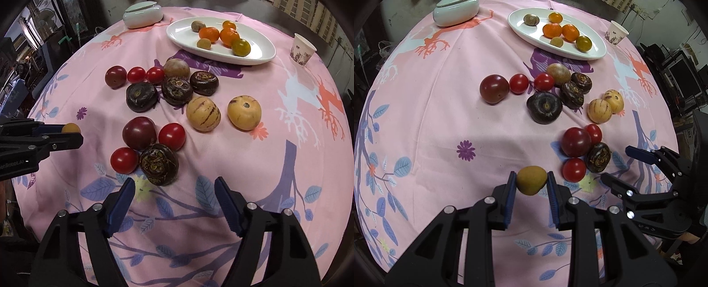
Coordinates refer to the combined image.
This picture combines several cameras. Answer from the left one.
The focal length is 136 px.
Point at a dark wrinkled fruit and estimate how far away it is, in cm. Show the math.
Location: (159, 164)
Endpoints: (146, 148), (173, 180)
Size in pixels = √((173 - 146)² + (180 - 148)²) = 42 px
Actual size ≈ 4.1 cm
Depth = focal length · actual size / size in pixels = 136 · 4.1 / 42 = 13.3 cm
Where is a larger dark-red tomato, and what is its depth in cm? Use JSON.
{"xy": [139, 133], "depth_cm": 13.9}
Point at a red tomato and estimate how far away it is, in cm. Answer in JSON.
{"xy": [124, 160], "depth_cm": 13.9}
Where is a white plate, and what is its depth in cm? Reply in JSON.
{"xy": [261, 52], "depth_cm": 21.1}
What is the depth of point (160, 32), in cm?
27.6
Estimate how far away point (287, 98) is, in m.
0.172
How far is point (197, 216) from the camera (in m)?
0.132
